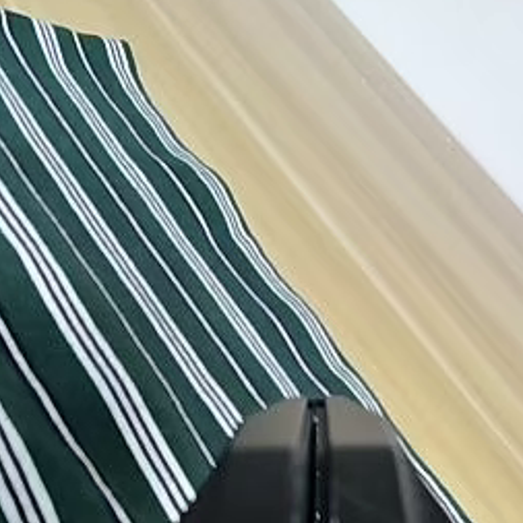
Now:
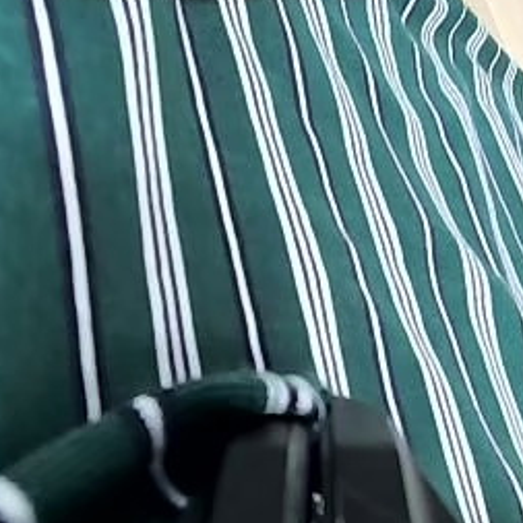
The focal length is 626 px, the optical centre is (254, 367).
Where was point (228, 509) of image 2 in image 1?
on the gripper
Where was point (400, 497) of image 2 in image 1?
on the gripper
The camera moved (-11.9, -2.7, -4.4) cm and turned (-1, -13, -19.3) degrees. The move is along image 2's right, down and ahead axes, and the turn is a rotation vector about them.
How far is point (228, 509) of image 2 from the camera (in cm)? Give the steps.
In image 1: it moves with the camera, so can't triangulate
Estimated depth ≈ 7.0 cm
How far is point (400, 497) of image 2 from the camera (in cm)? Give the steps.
In image 1: it moves with the camera, so can't triangulate
Estimated depth ≈ 6.8 cm
